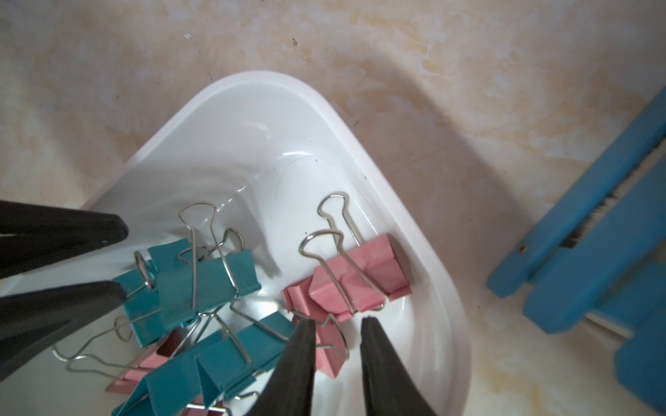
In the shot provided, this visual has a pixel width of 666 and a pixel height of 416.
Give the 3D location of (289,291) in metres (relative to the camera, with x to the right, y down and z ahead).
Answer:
(-0.028, 0.050, 0.144)

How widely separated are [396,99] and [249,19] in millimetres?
134

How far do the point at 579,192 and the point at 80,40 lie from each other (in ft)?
1.369

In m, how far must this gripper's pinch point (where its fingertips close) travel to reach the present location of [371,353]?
0.021

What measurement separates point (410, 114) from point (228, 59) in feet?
0.493

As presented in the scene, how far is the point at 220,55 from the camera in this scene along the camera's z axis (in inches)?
7.47

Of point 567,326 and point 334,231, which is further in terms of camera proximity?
point 334,231

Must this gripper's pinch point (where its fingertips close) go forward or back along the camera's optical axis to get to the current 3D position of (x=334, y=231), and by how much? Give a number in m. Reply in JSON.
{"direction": "forward", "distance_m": 0.059}

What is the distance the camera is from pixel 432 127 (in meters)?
0.148

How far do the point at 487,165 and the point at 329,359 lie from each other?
14.0cm

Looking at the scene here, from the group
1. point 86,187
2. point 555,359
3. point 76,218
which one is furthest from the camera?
point 86,187

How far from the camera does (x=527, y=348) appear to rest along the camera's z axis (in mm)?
129

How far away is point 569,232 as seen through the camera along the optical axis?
111 mm

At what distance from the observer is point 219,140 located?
12.8cm

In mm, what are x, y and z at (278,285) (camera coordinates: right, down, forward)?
(-39, 52, 161)

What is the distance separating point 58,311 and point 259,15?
20.6cm

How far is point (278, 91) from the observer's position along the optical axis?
103 mm

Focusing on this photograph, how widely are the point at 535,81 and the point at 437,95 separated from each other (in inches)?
2.12

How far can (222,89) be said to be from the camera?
10.7 centimetres

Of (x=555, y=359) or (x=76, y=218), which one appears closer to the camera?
(x=76, y=218)

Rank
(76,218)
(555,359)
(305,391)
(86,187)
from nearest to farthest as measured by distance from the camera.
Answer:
(305,391) → (76,218) → (555,359) → (86,187)

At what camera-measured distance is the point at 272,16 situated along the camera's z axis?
0.181 m

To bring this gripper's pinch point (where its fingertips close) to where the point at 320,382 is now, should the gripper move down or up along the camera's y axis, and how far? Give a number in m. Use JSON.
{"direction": "down", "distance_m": 0.055}

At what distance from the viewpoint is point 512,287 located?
115mm

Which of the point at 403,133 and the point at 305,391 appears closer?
the point at 305,391

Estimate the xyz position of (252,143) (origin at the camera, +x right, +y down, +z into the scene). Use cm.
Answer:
(-5.0, -3.5, 14.2)

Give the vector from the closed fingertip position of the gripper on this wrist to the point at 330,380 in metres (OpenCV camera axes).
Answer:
(-0.003, 0.053, 0.052)
